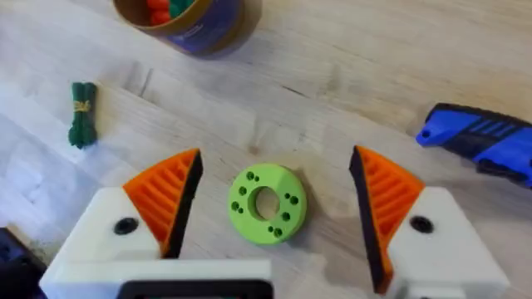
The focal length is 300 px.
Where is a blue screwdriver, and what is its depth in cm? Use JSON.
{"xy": [481, 142], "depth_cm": 25.3}
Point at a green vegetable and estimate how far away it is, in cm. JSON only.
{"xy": [81, 112], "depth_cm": 45.4}
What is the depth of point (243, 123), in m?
0.38
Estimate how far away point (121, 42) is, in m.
0.48
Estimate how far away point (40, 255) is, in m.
0.46
